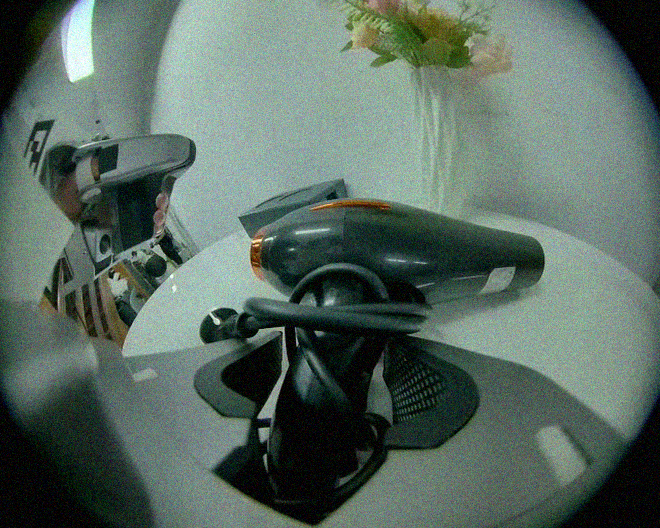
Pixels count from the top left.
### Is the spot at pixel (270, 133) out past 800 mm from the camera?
no

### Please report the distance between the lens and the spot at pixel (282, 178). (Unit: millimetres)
423

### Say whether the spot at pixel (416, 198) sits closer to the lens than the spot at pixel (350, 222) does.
no

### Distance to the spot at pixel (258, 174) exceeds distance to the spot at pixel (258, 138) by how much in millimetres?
97

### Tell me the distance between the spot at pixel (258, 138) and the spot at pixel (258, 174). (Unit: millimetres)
123

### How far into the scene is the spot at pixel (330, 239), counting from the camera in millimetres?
98

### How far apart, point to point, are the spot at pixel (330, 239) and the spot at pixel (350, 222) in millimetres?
17

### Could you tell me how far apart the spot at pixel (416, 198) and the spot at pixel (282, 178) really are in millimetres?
370

